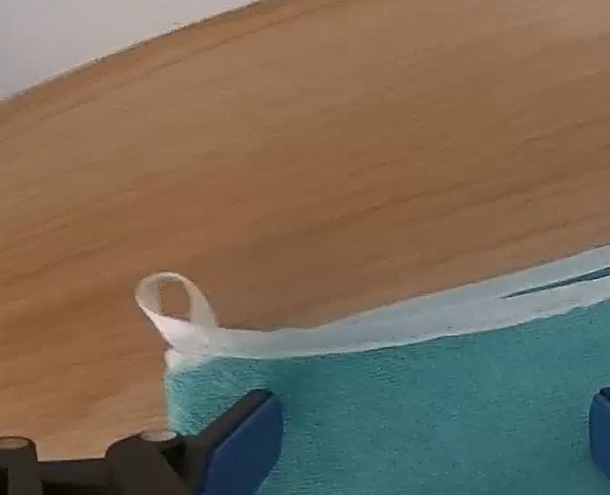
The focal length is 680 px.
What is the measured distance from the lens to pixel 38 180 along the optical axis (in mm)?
237

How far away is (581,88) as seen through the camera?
7.66 inches

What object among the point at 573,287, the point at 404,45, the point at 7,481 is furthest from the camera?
the point at 404,45

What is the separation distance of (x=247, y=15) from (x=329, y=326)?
12.4 cm

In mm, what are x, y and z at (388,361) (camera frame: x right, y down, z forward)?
(20, 29, 168)

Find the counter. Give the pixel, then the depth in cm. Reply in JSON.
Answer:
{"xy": [345, 139], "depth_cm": 20.8}

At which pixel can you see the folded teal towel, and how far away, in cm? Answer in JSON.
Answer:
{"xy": [514, 431], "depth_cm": 15.5}

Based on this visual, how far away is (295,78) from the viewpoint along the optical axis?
0.22 m

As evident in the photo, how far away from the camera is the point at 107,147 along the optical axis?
0.761 ft

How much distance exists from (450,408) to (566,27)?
130 millimetres

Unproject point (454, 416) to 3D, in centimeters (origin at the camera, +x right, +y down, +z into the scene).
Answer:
(3.6, 4.2, 16.0)

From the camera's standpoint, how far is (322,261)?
19.6 cm

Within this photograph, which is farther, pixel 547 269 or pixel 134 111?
pixel 134 111

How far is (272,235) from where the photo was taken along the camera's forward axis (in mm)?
203

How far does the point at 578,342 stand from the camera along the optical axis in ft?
0.52

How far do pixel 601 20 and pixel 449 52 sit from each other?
5.3 cm

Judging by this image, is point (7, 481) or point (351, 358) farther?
point (351, 358)

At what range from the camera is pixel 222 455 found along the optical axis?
0.381 feet

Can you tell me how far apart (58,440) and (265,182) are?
0.10m
